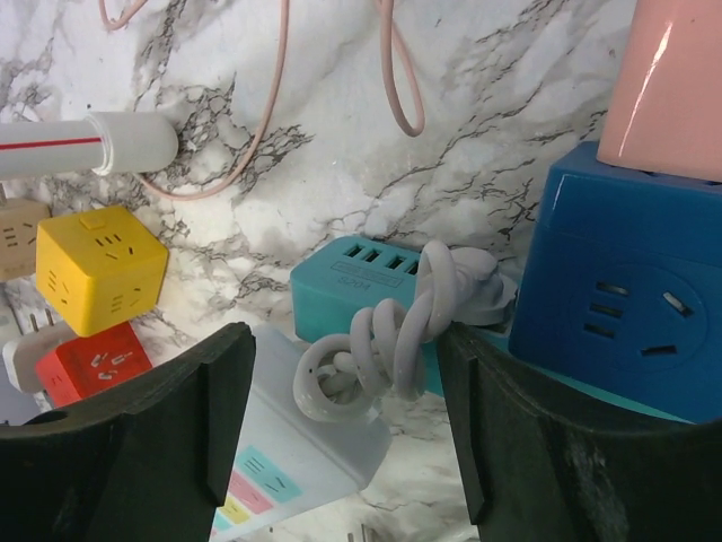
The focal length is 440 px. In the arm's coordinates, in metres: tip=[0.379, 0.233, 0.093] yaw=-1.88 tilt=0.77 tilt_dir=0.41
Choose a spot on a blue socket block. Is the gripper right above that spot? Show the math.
Blue socket block: at (621, 304)
Where the gripper would land: (378, 310)
Offset right in the picture ≈ 0.078 m
Offset up in the picture ≈ 0.022 m
Picture right, in the arm's axes = (cos(yaw), sin(yaw)) = (cos(-1.88), sin(-1.88)) = (-0.304, -0.953)
Picture up, in the arm's axes = (-sin(yaw), cos(yaw)) = (0.953, -0.304)
Move = offset right × picture right + offset up × picture up = 0.078 × (-0.304, -0.953) + 0.022 × (0.953, -0.304) = (-0.003, -0.081) m
Goal = tip + move = (0.379, 0.233) + (-0.003, -0.081) = (0.376, 0.152) m
Length of the move = √((-0.003)² + (-0.081)²) = 0.081 m
Lined up (within 0.02 m)? 0.081 ≥ 0.02, so no
